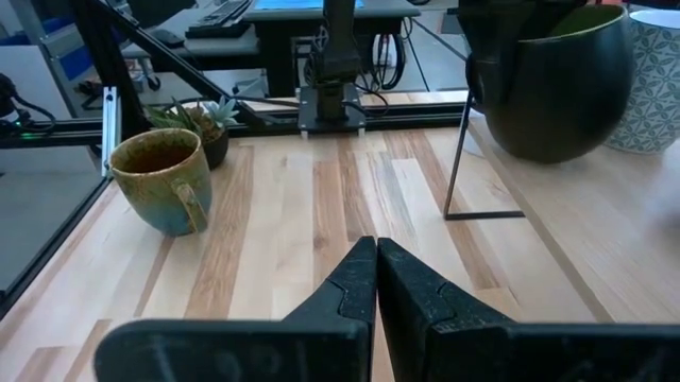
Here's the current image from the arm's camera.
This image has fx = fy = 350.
Prompt: From where this photo was taken, how far away is the spot at (37, 185)? (Unit: inches) No need to be exact.
Response: Somewhere near 91 inches.

Prompt: How much larger is the depth of the spot at (295, 127) than that of the white mug at (653, 73)? (Unit: inches) No need to be exact.
Response: Something like 17 inches.

Prompt: Verify: the spot at (646, 211) has smaller depth from the camera than the spot at (259, 56).
Response: Yes

Prompt: Quick one: the spot at (111, 226) or the spot at (653, 67), which is farther out from the camera?
Response: The spot at (111, 226), by depth.

Prompt: How far back from the lens is the spot at (505, 66)? (Unit: inches) No need to be exact.
Response: Looks like 10 inches.

